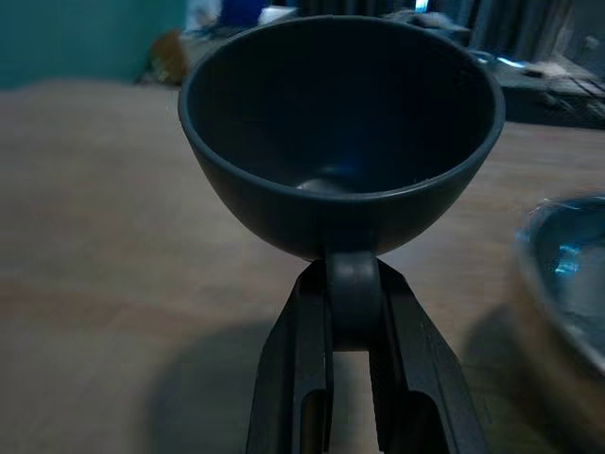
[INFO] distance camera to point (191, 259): 242 mm
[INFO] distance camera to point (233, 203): 103 mm
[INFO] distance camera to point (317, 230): 92 mm
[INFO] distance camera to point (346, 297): 82 mm
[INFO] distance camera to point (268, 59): 146 mm
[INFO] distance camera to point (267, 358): 75 mm
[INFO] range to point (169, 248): 251 mm
